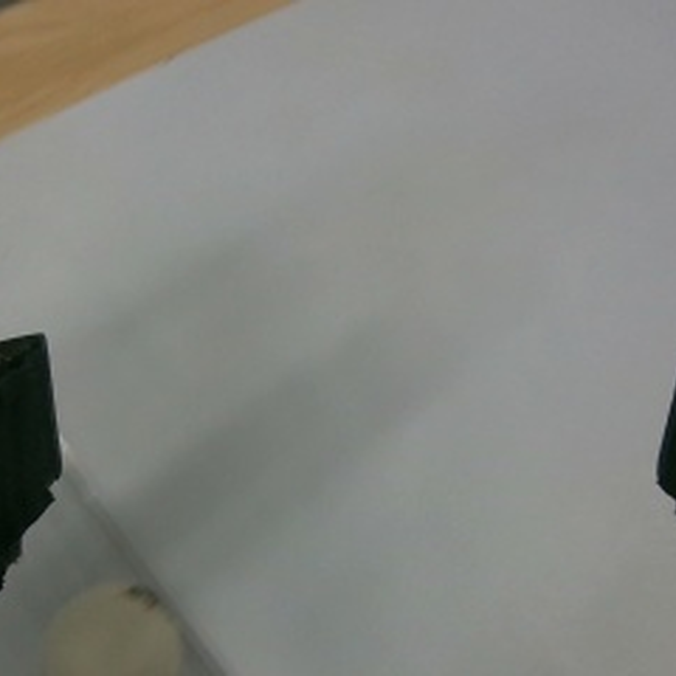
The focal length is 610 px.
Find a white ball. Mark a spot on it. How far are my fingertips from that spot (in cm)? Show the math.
Where the fingertips would meet: at (356, 373), depth ~ 11.2 cm
White ball: at (114, 637), depth ~ 17.9 cm
Forward = object depth - fingertip depth = 17.9 - 11.2 = 6.7 cm
Right of the fingertips ~ -6.5 cm
Down from the fingertips ~ 8.2 cm
Straight-line distance = sqrt(forward**2 + right**2 + down**2) = sqrt(6.7**2 + (-6.5)**2 + 8.2**2) = 12.4 cm
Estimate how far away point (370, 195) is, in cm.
29.1
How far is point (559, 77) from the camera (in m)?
0.34
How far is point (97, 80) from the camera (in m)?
0.32
